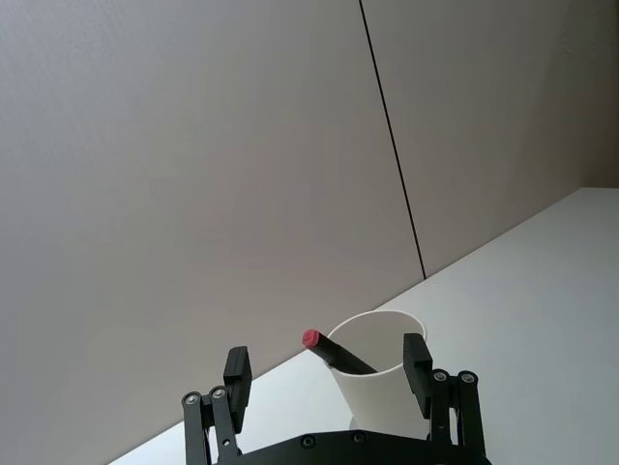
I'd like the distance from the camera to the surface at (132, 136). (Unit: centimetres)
Approximately 39.3 cm
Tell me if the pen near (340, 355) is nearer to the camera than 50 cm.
Yes
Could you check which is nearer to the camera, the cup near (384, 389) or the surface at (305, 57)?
The cup near (384, 389)
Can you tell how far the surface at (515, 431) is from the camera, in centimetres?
Approximately 32.2 cm
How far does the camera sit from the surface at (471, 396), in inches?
Approximately 5.9 in
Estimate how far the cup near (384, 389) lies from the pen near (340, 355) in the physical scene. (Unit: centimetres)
Approximately 4.1 cm
